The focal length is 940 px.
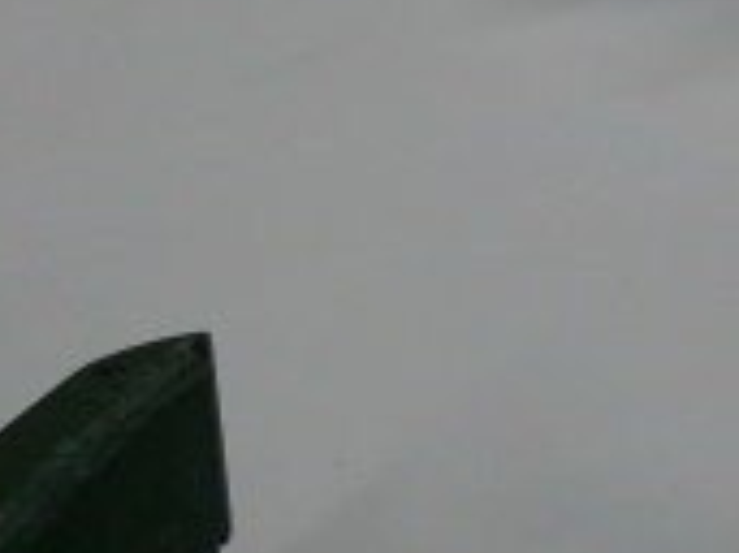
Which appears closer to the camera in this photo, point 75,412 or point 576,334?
point 75,412

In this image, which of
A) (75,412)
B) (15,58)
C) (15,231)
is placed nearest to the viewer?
(75,412)

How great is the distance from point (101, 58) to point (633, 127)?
0.169 metres

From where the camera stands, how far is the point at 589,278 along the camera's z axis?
223 mm

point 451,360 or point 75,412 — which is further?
point 451,360

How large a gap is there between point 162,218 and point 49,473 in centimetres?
18.8

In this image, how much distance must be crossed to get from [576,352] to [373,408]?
46 mm

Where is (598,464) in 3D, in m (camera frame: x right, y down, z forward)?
(0.046, 0.037, 0.181)

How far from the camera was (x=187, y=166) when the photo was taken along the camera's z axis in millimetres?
271

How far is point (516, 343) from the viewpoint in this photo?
0.209 m

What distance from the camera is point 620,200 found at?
0.244 meters

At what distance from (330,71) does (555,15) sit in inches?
3.31

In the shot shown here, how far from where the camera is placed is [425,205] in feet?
0.819

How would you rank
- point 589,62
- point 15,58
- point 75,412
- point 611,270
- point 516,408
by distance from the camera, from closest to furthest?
point 75,412 < point 516,408 < point 611,270 < point 589,62 < point 15,58

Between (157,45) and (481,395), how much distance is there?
0.185 meters

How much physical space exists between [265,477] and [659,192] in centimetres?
13.0

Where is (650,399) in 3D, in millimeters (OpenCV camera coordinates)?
(60, 26, 192)

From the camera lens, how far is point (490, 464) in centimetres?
18.4

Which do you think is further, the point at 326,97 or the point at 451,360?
the point at 326,97

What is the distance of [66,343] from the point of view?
0.730 feet

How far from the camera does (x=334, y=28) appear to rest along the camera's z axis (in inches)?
12.90

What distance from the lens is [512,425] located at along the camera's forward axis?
0.627 ft

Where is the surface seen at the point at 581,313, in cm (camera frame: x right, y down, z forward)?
(4.9, 0.9, 21.4)
